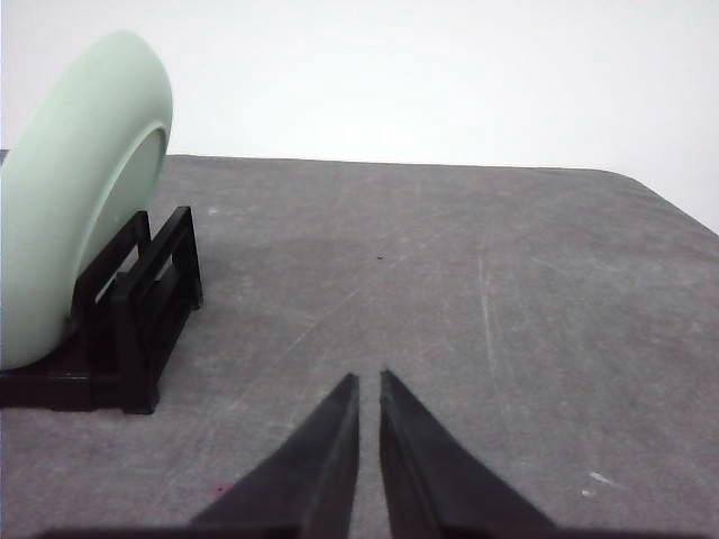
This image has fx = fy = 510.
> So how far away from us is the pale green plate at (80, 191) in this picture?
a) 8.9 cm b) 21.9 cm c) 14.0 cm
b
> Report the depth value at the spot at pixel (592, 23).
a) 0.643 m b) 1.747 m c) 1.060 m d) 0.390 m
a
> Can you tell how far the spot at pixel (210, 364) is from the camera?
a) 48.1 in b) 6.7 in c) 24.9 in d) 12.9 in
d
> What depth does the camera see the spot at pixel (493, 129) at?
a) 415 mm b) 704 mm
b
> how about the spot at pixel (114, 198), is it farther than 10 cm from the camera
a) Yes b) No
a
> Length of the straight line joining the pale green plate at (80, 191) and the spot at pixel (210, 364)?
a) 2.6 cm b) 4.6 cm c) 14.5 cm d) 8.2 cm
c
